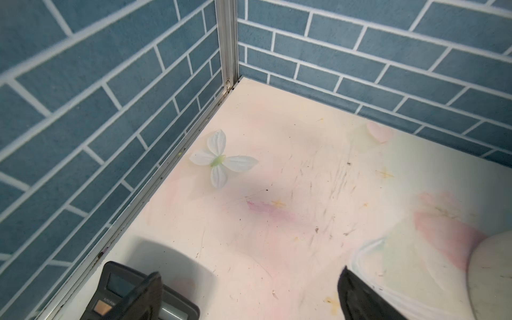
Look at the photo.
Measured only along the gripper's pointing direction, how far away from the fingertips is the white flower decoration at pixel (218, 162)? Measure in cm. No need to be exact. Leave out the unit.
23
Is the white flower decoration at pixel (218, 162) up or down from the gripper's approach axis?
down
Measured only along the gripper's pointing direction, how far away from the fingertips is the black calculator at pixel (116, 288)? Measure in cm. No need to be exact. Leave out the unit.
6
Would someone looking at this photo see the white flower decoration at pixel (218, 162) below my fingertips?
no
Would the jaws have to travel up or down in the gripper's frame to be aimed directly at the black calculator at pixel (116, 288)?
down
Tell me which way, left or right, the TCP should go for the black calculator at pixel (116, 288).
left
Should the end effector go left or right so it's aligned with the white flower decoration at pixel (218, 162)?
left
